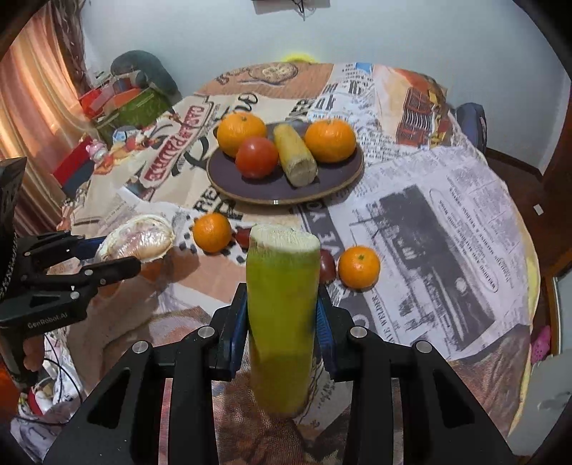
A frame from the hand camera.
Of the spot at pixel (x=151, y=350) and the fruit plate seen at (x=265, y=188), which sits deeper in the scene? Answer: The fruit plate seen at (x=265, y=188), it's more distant.
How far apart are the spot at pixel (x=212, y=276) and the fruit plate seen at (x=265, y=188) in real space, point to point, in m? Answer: 0.111 meters or so.
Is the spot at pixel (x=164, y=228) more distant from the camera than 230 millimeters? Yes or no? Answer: No.
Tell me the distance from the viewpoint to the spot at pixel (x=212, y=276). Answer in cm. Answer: It's about 18.8 centimeters away.
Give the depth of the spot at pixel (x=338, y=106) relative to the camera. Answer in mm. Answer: 346 millimeters, roughly.
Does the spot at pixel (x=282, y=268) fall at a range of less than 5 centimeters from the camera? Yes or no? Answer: No.
